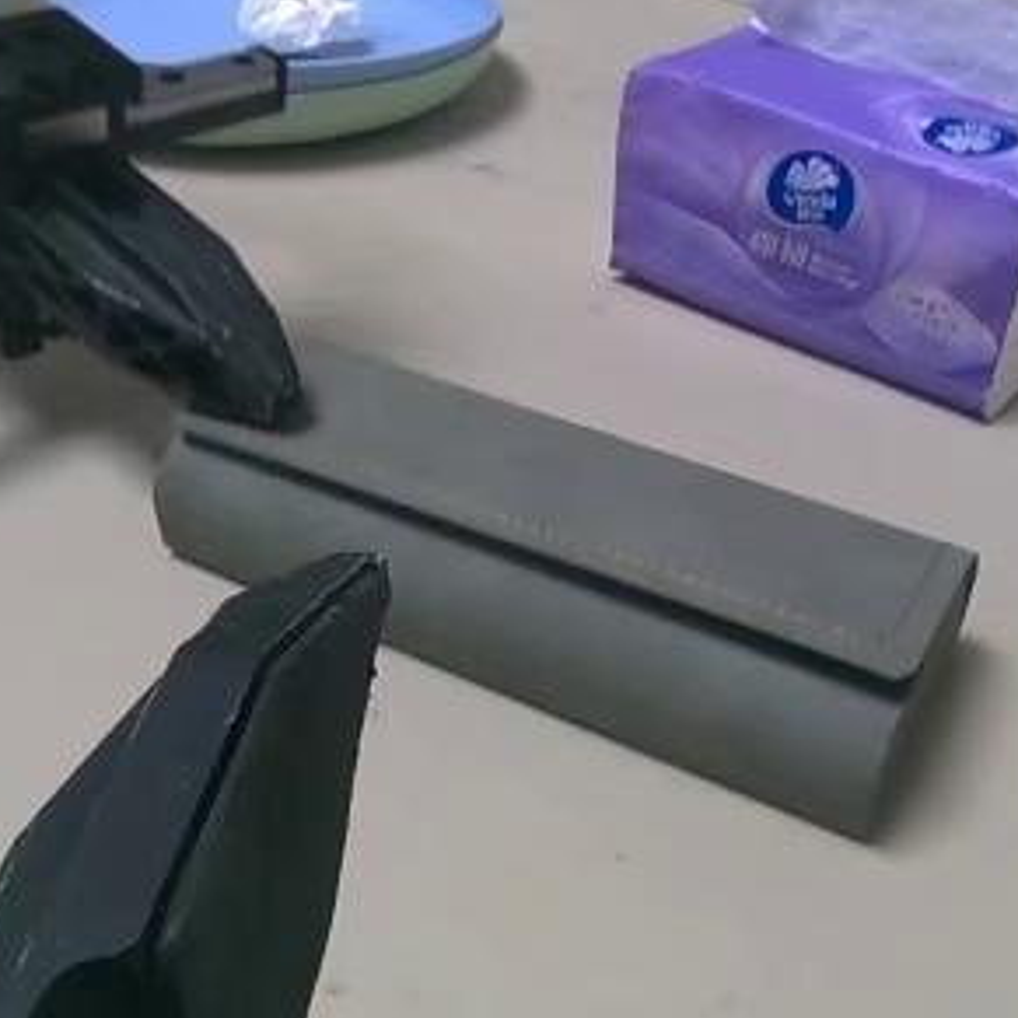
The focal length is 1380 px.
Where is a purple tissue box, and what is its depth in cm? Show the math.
Position in the image: (907, 232)
Opposite edges: (845, 363), (899, 77)
Size in pixels = √((899 − 845)² + (363 − 77)²) = 291 px
Actual size ≈ 7.5 cm
Depth = focal length × actual size / size in pixels = 1380 × 7.5 / 291 = 35.6 cm
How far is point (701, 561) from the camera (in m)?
0.245
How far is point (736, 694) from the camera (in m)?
0.232
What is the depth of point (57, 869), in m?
0.083
